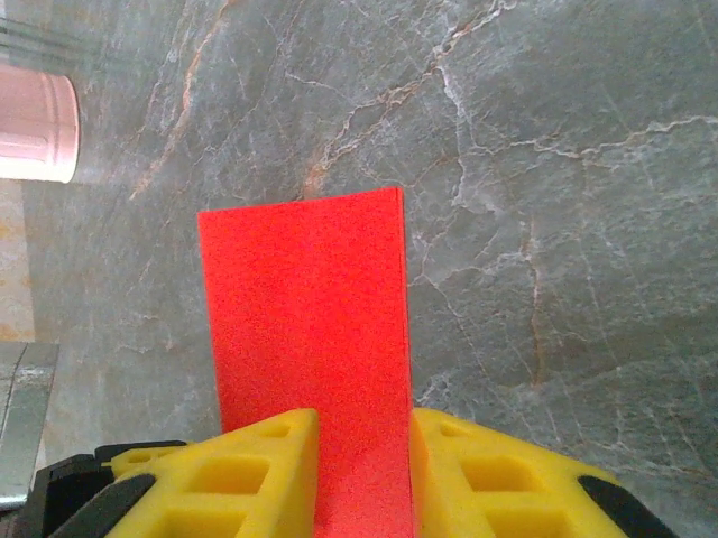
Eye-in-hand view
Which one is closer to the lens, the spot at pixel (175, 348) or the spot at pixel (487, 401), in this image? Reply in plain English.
It looks like the spot at pixel (487, 401) is nearer.

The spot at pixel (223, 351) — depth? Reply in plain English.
20.1 centimetres, roughly.

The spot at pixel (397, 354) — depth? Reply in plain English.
The spot at pixel (397, 354) sits about 13.9 centimetres away.

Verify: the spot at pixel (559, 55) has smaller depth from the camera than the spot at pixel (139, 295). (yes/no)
Yes.

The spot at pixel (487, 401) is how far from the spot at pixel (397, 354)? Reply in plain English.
Around 3.2 centimetres, point to point.

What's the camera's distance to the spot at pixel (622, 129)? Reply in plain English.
That's 9.3 centimetres.

